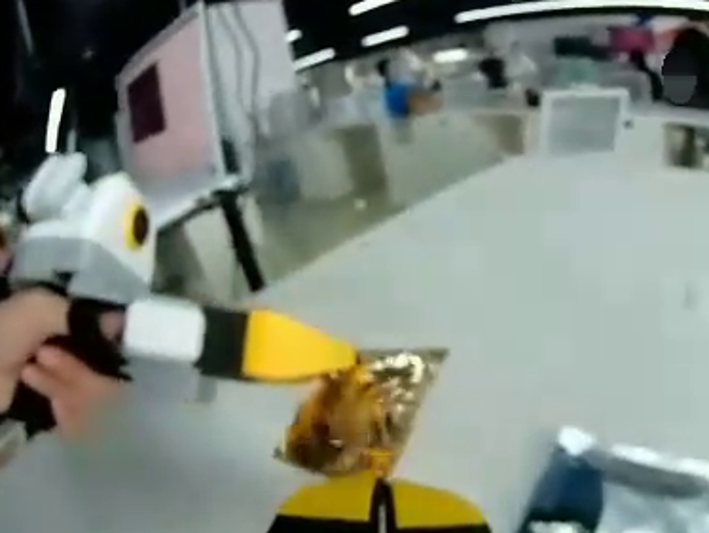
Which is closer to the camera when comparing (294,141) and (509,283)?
(509,283)

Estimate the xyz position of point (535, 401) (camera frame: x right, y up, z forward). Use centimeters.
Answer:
(11.6, -8.7, 23.1)

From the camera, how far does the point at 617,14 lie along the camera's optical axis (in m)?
2.778

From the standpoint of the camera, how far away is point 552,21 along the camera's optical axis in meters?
3.201

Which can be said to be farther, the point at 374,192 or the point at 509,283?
the point at 374,192

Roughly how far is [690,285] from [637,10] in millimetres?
4245

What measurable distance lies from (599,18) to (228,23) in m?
3.707

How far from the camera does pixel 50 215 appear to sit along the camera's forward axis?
160 millimetres

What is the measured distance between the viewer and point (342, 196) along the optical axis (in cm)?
347.2

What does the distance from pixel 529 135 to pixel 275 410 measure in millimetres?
2335

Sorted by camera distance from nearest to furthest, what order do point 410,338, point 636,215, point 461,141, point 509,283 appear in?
point 410,338 < point 509,283 < point 636,215 < point 461,141

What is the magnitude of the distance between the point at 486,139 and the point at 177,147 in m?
2.117

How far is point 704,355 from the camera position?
208mm

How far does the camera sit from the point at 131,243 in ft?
0.622

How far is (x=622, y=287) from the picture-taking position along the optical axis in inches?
12.49

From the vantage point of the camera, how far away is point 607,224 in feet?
1.480

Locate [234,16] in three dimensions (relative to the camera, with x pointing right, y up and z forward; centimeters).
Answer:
(-125.7, 254.7, 338.6)
